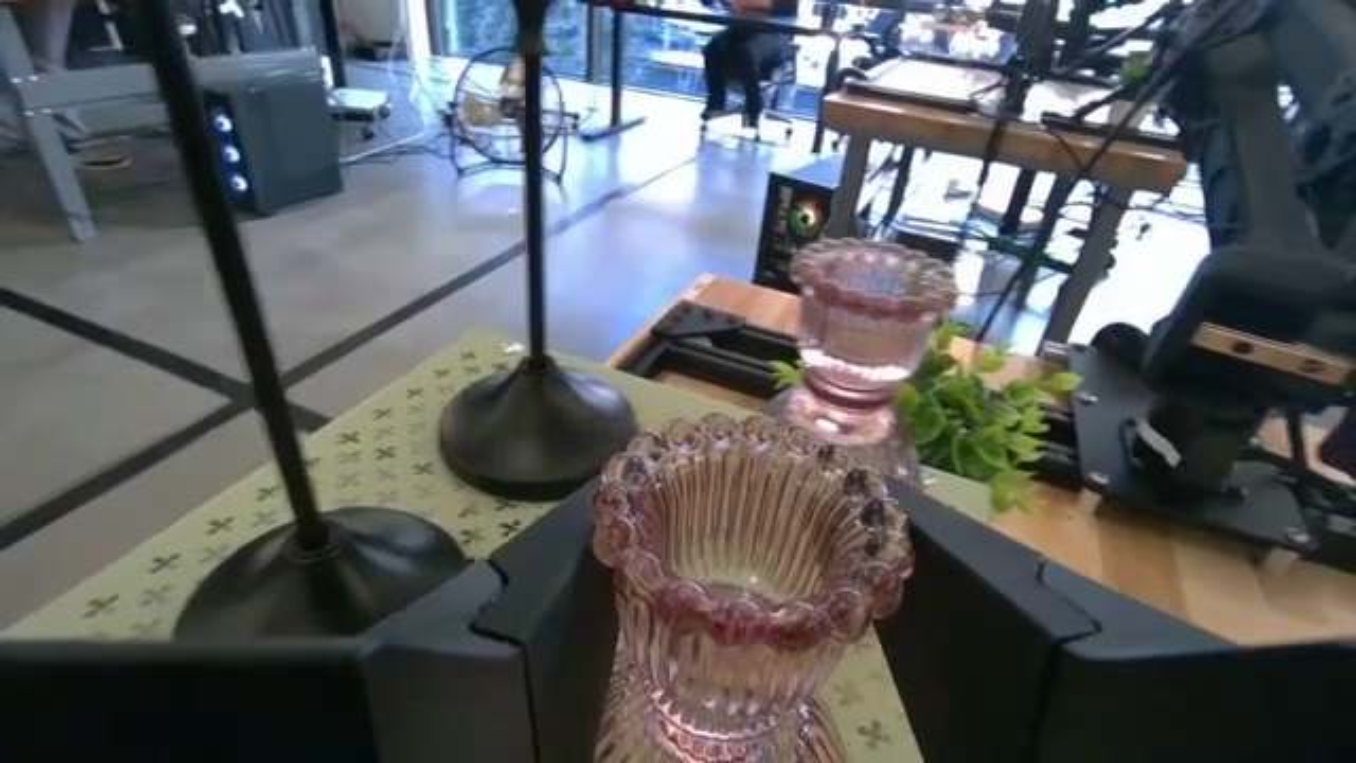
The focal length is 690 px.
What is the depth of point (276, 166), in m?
2.93
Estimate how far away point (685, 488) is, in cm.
10.1
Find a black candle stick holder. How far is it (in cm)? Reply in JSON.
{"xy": [342, 569], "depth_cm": 16.2}
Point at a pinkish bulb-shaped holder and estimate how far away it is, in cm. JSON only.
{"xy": [751, 533], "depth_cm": 10.5}
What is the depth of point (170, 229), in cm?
276.3
